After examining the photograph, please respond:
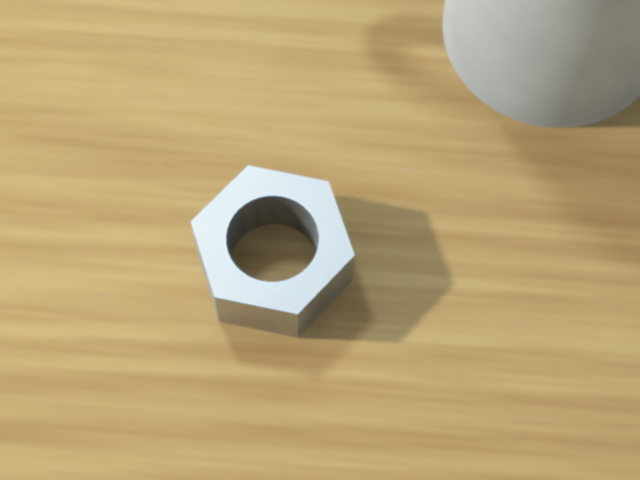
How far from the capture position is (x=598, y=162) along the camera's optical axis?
418 millimetres

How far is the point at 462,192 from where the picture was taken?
414 millimetres

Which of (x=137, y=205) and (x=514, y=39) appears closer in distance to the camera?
(x=514, y=39)

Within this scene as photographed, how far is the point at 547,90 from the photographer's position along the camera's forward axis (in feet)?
1.32

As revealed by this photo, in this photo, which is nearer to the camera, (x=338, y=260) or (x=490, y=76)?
(x=338, y=260)

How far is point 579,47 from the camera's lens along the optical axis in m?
0.38

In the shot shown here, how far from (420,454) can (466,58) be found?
113mm

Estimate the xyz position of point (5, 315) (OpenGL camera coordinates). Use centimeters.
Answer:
(-8.6, -2.1, -39.9)

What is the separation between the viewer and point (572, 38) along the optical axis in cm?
37.4

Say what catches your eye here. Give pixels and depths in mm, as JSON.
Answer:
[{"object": "nut", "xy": [272, 207], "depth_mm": 398}]

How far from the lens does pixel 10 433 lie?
38.7 centimetres

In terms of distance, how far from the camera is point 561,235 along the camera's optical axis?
409mm

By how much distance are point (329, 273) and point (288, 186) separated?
1.07 inches

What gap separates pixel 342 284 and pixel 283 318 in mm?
22

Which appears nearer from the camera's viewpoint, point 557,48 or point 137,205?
point 557,48

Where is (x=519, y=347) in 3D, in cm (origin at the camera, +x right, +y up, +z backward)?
(5.4, -2.9, -39.7)

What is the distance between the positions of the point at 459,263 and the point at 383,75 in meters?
0.06

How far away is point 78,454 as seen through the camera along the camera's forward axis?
1.263 feet
